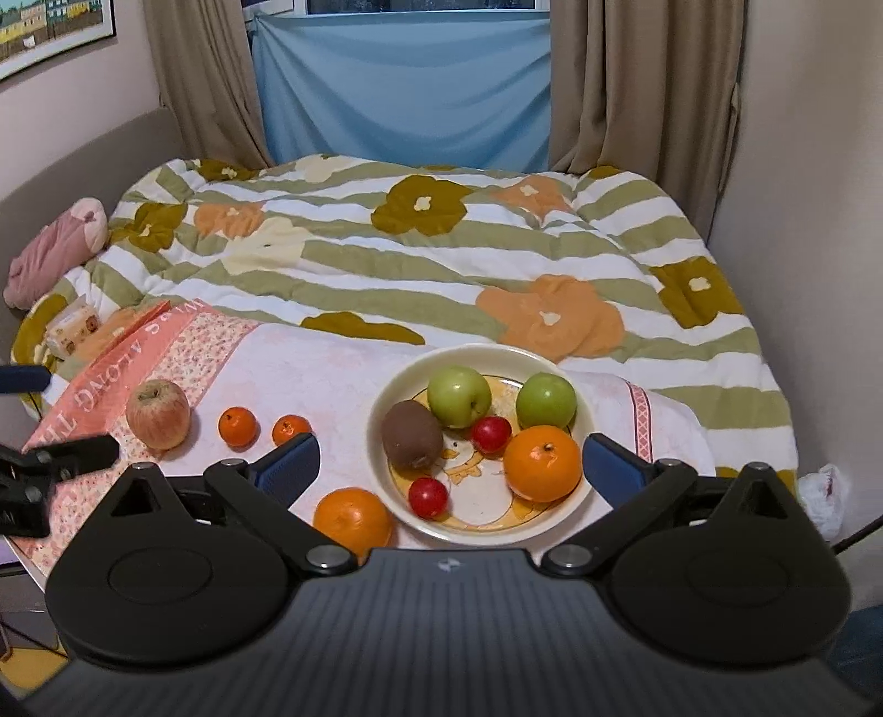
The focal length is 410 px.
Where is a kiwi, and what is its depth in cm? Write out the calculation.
Position in the image: (413, 434)
Edge pixels: (382, 442), (442, 430)
Apparent size = sqrt((442 - 382)^2 + (442 - 430)^2) = 61 px
True size: about 4.9 cm
Depth = focal length * true size / apparent size = 410 * 4.9 / 61 = 32.9 cm
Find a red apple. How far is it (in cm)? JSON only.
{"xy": [159, 422], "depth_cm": 30.7}
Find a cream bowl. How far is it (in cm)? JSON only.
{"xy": [480, 351], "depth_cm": 39.3}
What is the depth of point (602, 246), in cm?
83.0
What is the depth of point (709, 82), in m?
0.895
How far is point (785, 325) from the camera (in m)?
0.780
